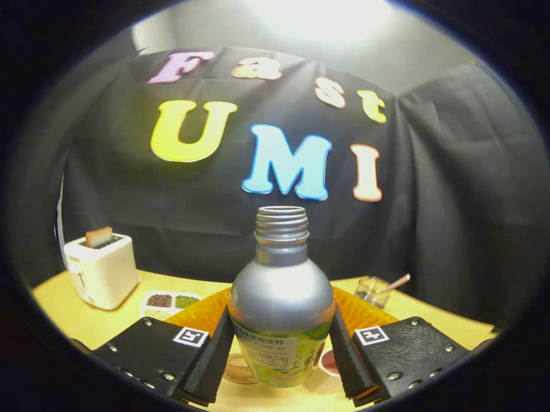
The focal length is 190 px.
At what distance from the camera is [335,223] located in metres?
0.714

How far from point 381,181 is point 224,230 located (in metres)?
0.727

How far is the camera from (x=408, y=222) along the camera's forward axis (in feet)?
2.610

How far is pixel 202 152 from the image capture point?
0.588 metres

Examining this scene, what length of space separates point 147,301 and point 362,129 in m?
1.102

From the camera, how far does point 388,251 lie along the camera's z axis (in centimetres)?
79.6

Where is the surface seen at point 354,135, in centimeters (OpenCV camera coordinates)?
(35.2, -37.0, 74.2)

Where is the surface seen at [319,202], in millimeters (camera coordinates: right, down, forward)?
(166, -16, 696)

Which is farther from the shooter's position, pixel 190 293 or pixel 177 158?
pixel 177 158

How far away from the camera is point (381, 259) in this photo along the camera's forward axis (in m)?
0.788

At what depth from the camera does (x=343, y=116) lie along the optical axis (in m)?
0.731

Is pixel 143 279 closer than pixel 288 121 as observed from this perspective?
Yes

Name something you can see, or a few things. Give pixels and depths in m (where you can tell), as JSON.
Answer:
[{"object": "small cup", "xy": [331, 362]}, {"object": "cream toaster", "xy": [102, 269]}, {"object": "bottle", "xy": [281, 298], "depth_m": 0.084}, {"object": "white divided dish", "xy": [168, 304], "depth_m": 0.353}, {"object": "yellow table", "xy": [81, 320]}, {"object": "black cloth wall", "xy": [454, 200]}]

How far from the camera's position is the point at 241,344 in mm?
92

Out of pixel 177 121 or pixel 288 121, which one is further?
pixel 288 121

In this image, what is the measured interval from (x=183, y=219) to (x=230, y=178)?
222mm

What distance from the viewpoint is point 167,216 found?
0.562 m

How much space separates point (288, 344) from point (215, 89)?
849mm
